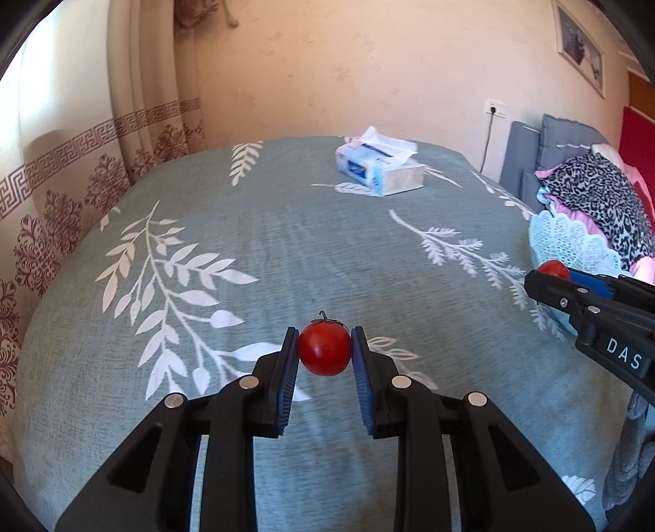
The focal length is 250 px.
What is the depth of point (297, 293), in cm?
22.0
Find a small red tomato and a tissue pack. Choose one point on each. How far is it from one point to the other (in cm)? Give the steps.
Small red tomato: pixel (324, 342), depth ≈ 10.9 cm
Tissue pack: pixel (369, 165), depth ≈ 34.3 cm
Difference in the image plane ≈ 19.8 cm
Depth difference = 34.3 - 10.9 = 23.4 cm
Straight-line distance = √(difference in the image plane² + depth difference²) = √(19.8² + 23.4²) = 30.7 cm
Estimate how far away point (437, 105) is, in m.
0.968
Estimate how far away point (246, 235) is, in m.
0.279
